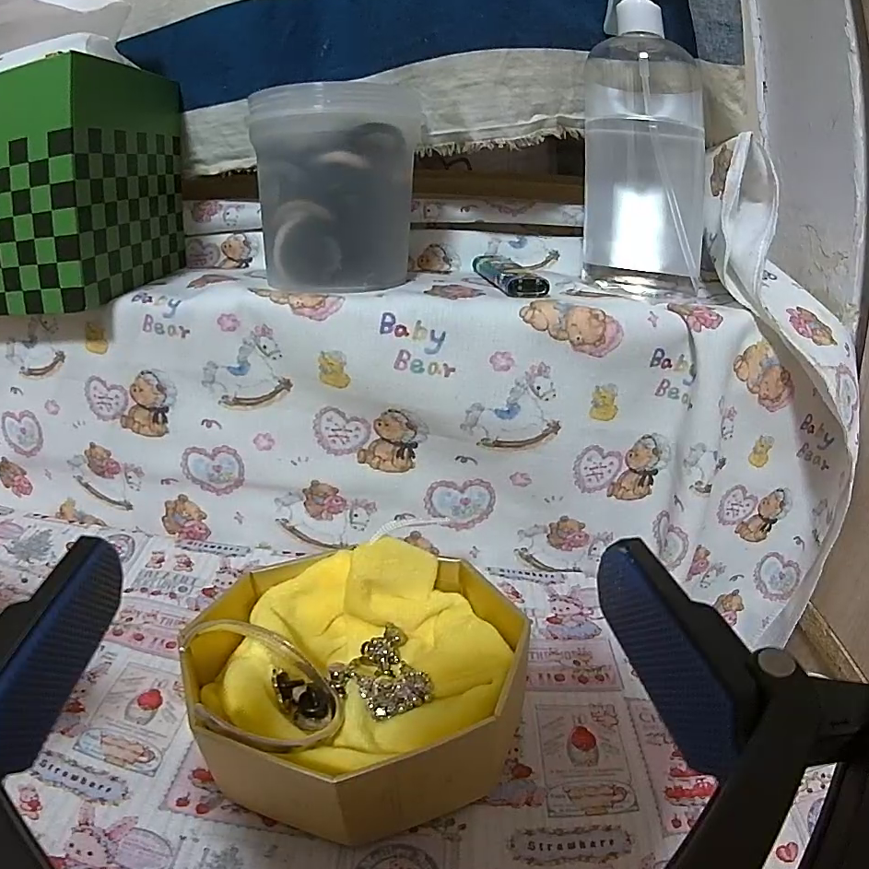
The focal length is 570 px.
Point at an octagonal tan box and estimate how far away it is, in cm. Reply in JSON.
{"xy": [399, 793], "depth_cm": 12.9}
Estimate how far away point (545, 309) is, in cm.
24.8
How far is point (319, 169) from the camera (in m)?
0.259
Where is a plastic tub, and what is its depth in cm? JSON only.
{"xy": [332, 148], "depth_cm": 25.4}
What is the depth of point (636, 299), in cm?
25.1
